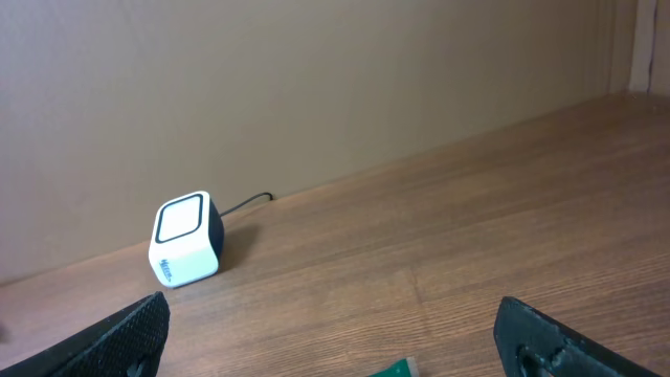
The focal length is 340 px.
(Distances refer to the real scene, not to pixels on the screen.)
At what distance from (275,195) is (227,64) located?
24.3cm

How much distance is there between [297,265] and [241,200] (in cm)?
25.6

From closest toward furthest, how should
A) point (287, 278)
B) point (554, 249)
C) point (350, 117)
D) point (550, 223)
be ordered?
point (554, 249) → point (550, 223) → point (287, 278) → point (350, 117)

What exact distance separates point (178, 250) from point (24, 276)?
49.2cm

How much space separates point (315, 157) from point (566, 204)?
383 mm

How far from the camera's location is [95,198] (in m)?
0.63

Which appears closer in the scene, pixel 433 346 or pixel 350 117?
pixel 433 346

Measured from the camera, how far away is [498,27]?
0.53 m

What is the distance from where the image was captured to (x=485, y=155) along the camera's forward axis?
1.760 ft

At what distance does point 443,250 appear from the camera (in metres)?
0.38

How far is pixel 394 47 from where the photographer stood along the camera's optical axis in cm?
53.9

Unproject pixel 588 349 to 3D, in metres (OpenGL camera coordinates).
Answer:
(0.049, -0.031, -0.064)

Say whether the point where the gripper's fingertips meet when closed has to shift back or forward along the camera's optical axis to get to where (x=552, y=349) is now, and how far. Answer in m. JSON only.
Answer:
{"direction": "back", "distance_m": 0.024}

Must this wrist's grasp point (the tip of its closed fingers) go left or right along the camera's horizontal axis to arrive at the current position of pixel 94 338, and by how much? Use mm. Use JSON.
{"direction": "left", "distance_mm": 47}

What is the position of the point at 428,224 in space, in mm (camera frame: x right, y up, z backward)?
(121, -47, -426)

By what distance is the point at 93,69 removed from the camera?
1.742ft

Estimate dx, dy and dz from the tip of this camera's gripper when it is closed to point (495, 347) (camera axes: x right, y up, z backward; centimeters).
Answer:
(12.7, -8.9, -16.6)

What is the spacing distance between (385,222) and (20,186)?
0.66 metres

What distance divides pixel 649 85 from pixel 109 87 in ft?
2.87

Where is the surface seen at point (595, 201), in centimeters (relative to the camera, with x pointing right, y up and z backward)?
(28.7, -1.6, -36.7)

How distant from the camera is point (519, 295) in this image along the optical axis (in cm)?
29.3

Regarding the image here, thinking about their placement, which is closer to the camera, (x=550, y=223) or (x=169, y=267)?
(x=550, y=223)

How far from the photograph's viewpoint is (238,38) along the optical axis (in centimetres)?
52.2

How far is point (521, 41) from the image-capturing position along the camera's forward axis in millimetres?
544

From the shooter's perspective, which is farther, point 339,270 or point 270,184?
point 270,184

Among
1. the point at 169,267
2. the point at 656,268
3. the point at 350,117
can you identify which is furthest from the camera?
the point at 350,117

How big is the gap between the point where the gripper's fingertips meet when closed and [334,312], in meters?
0.27
